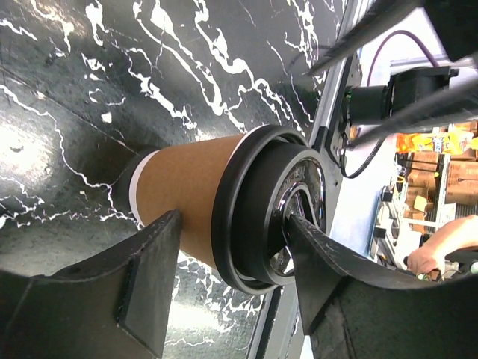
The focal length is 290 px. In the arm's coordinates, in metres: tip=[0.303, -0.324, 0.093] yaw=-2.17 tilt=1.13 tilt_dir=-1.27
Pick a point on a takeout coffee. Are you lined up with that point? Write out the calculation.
Takeout coffee: at (188, 188)
Where the gripper would land, going straight down: (236, 219)
Offset right in the image ≈ -0.023 m
Offset up in the image ≈ 0.017 m
Image right, in the arm's axes = (cos(yaw), sin(yaw)) = (cos(-2.17), sin(-2.17)) = (-0.564, -0.826)
Image up, in the arm's axes = (-sin(yaw), cos(yaw)) = (0.826, -0.564)
Move = offset right · image right + offset up · image up = -0.023 · (-0.564, -0.826) + 0.017 · (0.826, -0.564) = (0.027, 0.009) m
Target = tip + move = (0.303, -0.324) + (0.027, 0.009) = (0.330, -0.315) m
Length of the move = √(0.027² + 0.009²) = 0.028 m
Lined up (within 0.02 m)? 0.028 ≥ 0.02, so no
